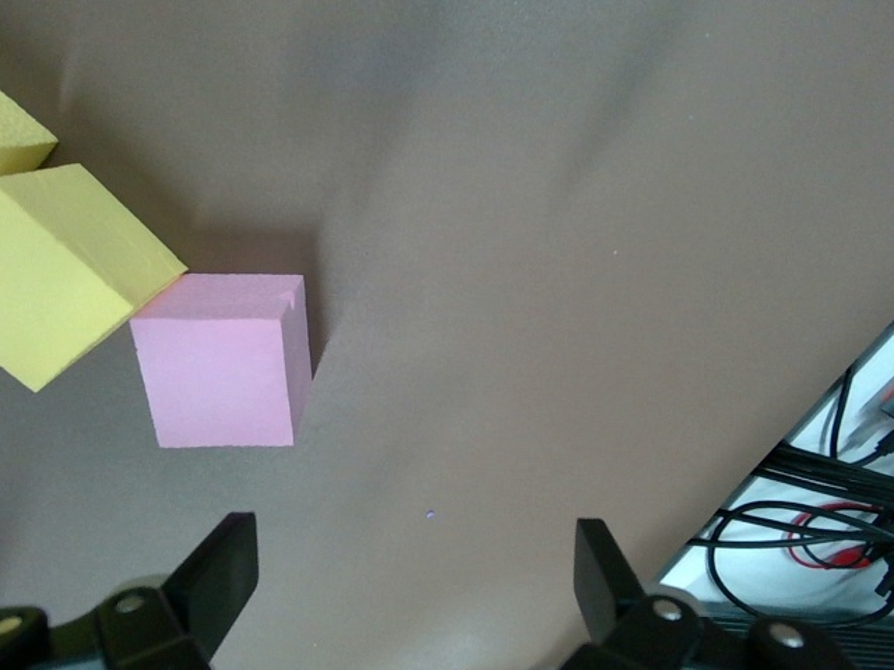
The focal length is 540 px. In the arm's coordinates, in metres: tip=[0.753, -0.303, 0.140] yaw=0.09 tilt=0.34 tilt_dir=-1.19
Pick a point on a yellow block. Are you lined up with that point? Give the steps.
Yellow block: pixel (25, 143)
Spot straight below the gripper: (404, 349)
Offset right in the picture ≈ -0.148 m
Offset up in the picture ≈ 0.112 m
Picture right, in the arm's axes = (cos(yaw), sin(yaw)) = (cos(0.09), sin(0.09)) = (0.996, 0.090)
Picture up, in the arm's axes = (-sin(yaw), cos(yaw)) = (-0.090, 0.996)
Move = offset right · picture right + offset up · picture up = -0.148 · (0.996, 0.090) + 0.112 · (-0.090, 0.996) = (-0.157, 0.098) m
Goal = tip + move = (0.753, -0.303) + (-0.157, 0.098) = (0.596, -0.205) m
Distance to move = √((-0.157)² + 0.098²) = 0.185 m
Lined up (within 0.02 m)? 0.185 ≥ 0.02, so no
